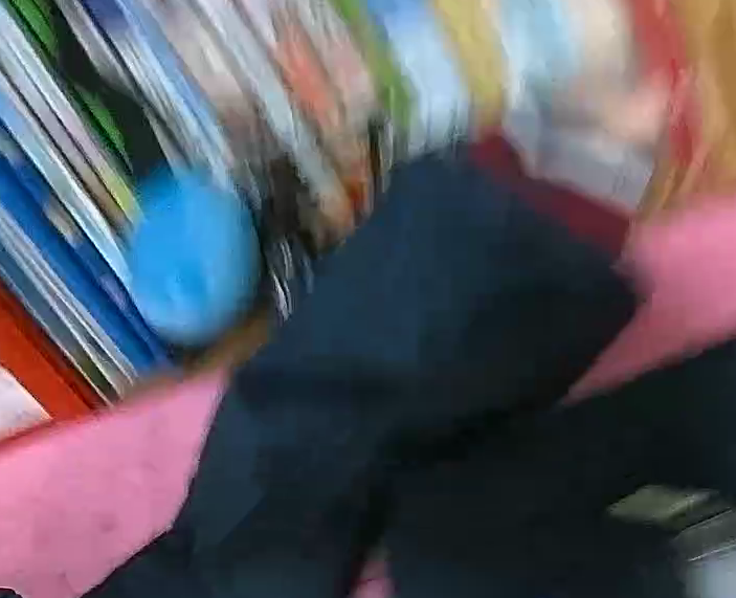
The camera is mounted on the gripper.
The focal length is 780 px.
Which object has the greater depth, the surface at (103, 104) or the surface at (590, 301)?
(a) the surface at (103, 104)
(b) the surface at (590, 301)
=> a
Which object has the greater depth, the surface at (603, 513) or the surface at (314, 471)?
(a) the surface at (314, 471)
(b) the surface at (603, 513)
=> a
Which object has the greater depth, the surface at (542, 422) or the surface at (96, 150)?
(a) the surface at (96, 150)
(b) the surface at (542, 422)
=> a
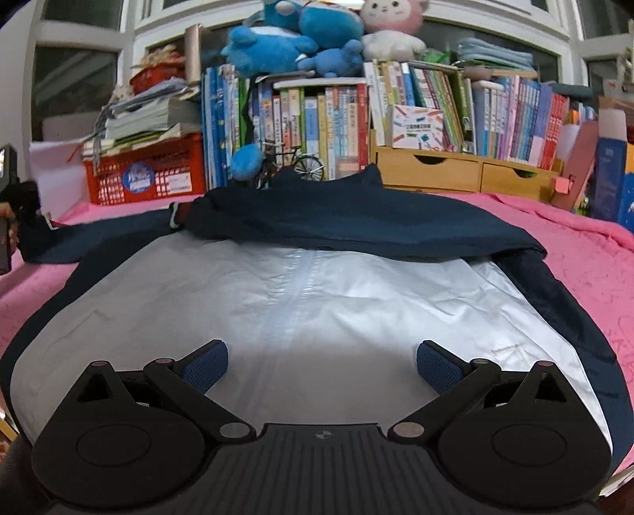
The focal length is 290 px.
Which object has the greater depth, the surface at (255, 201) or the surface at (122, 159)?
(a) the surface at (255, 201)
(b) the surface at (122, 159)
=> b
Which object has the greater depth, the surface at (177, 277) or the surface at (253, 42)?
(a) the surface at (253, 42)
(b) the surface at (177, 277)
=> a
Which object has the greater depth, the surface at (456, 105) or the surface at (407, 199)?
(a) the surface at (456, 105)
(b) the surface at (407, 199)
=> a
